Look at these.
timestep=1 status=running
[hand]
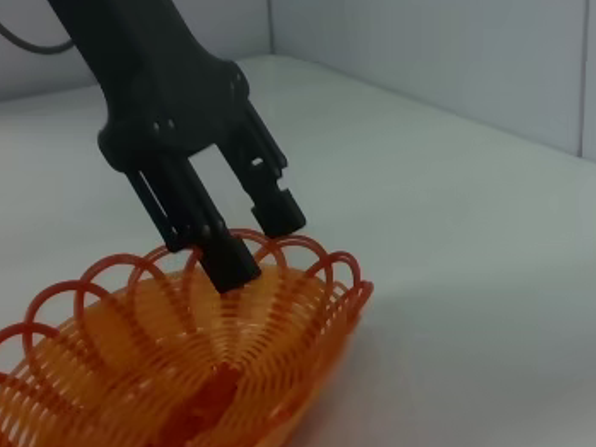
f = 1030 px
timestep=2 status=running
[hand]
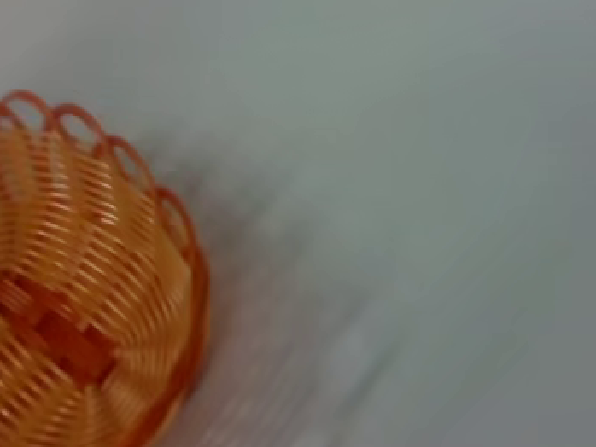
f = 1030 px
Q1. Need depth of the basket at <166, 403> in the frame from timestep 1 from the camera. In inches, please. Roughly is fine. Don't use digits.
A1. Sixteen inches

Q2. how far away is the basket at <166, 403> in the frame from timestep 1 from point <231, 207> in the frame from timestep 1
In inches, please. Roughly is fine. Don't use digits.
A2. Nine inches

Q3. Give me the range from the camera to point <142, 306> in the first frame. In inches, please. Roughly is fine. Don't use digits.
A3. Seventeen inches

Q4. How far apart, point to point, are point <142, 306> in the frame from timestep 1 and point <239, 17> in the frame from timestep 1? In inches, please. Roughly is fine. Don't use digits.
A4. Twenty-three inches

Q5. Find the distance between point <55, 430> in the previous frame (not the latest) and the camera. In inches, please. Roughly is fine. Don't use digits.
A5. Fifteen inches

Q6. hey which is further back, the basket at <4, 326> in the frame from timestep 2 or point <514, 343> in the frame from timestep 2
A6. The basket at <4, 326> in the frame from timestep 2

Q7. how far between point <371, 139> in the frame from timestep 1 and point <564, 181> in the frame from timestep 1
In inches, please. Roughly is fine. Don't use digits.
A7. Six inches

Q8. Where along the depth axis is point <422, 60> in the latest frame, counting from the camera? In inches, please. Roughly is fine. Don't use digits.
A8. Fourteen inches

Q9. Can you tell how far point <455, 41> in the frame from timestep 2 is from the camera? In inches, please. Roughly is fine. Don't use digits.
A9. Fourteen inches

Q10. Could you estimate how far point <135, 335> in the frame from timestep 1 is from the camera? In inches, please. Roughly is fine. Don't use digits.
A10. Seventeen inches

